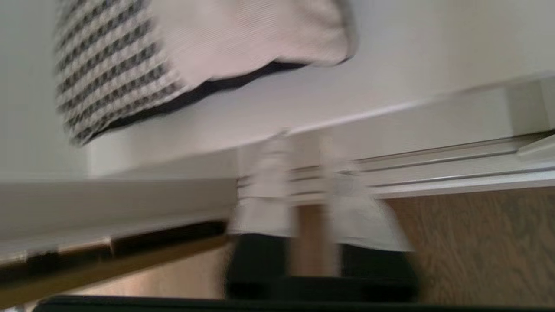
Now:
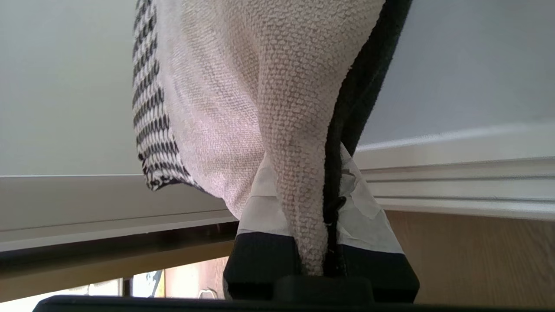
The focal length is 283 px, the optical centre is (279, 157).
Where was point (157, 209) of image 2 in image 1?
[67, 218]
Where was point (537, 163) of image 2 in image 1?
[408, 155]
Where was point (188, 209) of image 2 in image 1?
[106, 217]
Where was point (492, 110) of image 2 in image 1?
[378, 116]
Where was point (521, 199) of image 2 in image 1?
[401, 182]
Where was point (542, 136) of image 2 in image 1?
[410, 135]
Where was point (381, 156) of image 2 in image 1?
[296, 157]
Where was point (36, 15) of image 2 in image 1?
out of view
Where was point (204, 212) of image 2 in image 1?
[124, 219]
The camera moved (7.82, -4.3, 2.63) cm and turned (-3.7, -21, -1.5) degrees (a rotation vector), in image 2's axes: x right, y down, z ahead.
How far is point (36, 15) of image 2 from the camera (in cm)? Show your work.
In image 1: out of view, so can't triangulate
Depth by eye ≈ 46.9 cm
